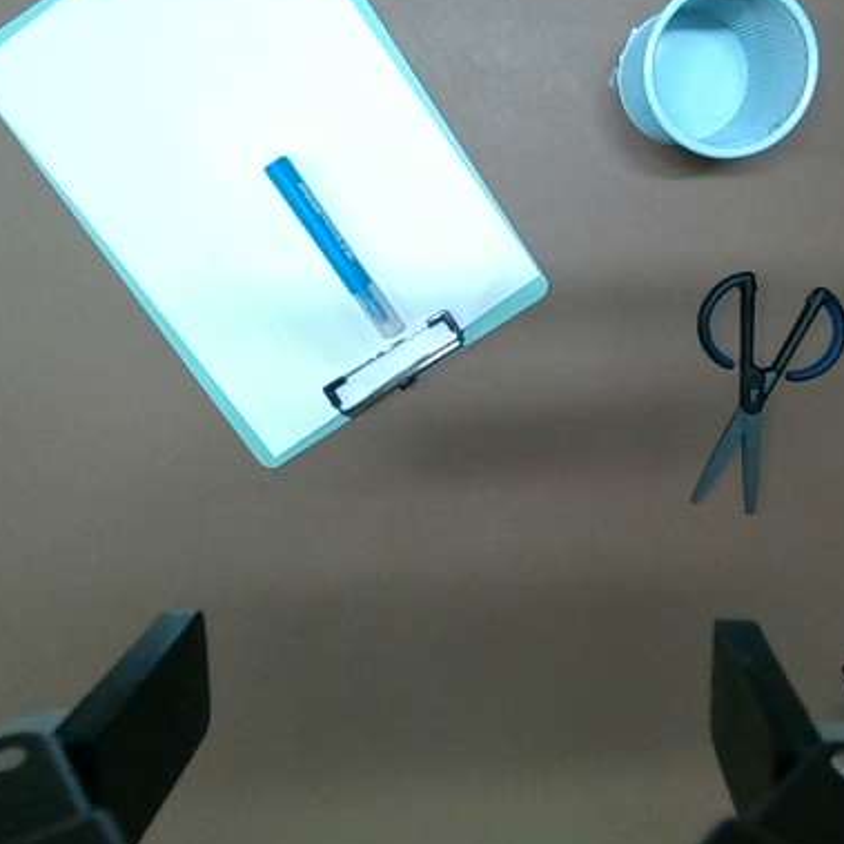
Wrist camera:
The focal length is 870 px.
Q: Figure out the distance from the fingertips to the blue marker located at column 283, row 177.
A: 40 centimetres
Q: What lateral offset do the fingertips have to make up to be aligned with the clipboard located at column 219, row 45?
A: left 17 centimetres
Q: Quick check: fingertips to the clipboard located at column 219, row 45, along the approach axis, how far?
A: 37 centimetres
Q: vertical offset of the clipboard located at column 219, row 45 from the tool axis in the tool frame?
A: up 19 centimetres
